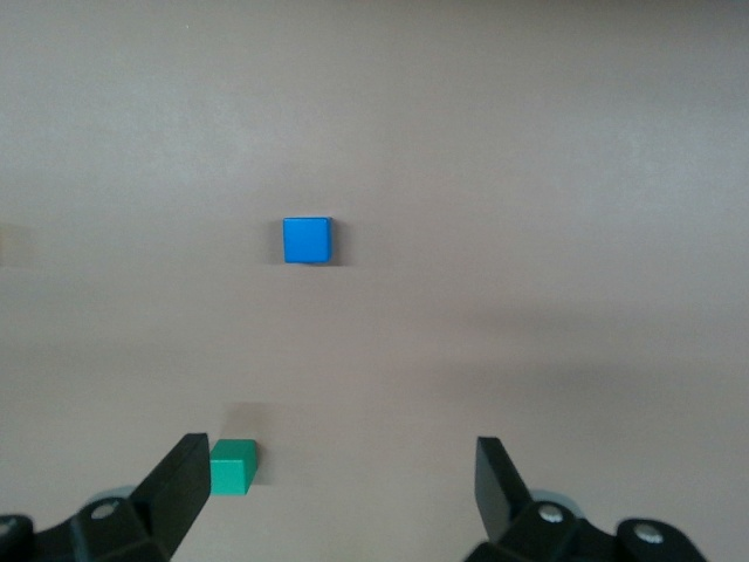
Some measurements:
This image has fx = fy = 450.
Q: to get to the blue block seen at (x=308, y=234), which way does the gripper go and how far on each axis
A rough figure will do. Say it as you would aloud.
A: Left by two inches, then up by three inches, then forward by fourteen inches
